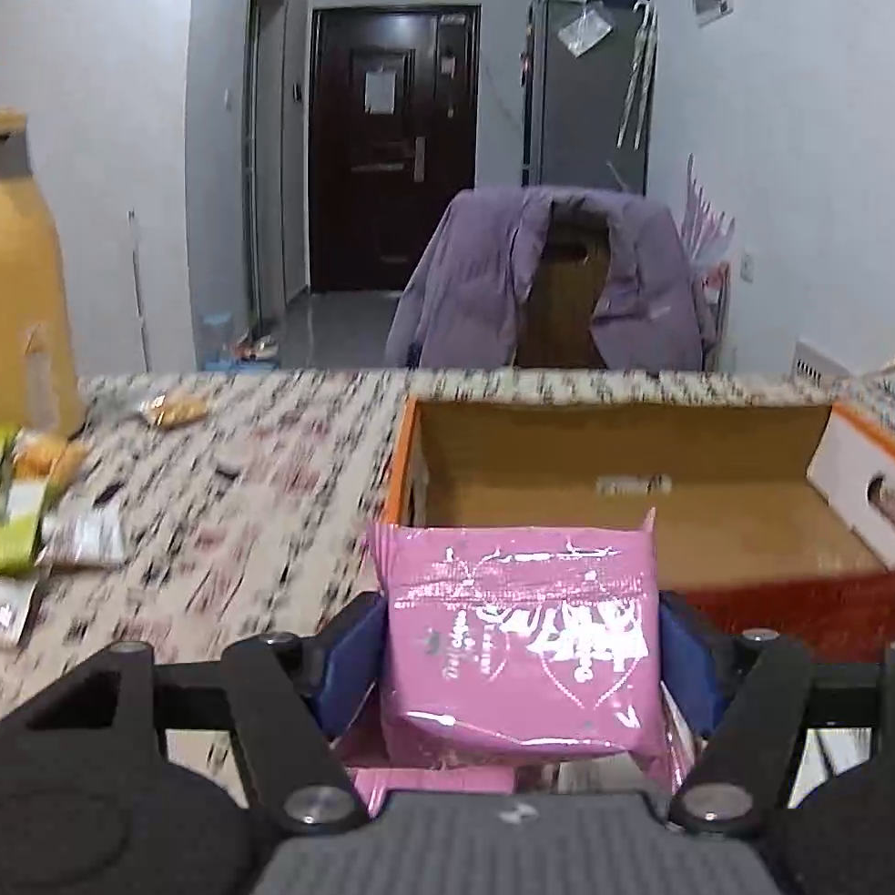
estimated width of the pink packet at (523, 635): 0.056 meters
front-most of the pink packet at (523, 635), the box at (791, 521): The pink packet
